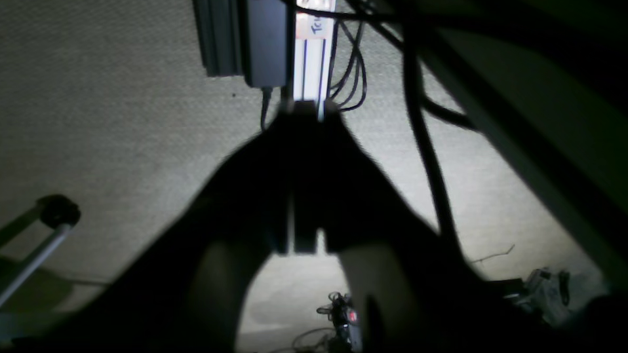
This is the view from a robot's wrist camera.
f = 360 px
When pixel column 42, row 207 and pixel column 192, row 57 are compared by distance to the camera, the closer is pixel column 192, row 57.
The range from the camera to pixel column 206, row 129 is 0.712 meters.
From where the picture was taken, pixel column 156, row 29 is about 0.553 meters away.
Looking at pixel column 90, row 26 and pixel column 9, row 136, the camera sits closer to pixel column 90, row 26.
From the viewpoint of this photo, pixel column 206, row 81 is 0.636 meters away.
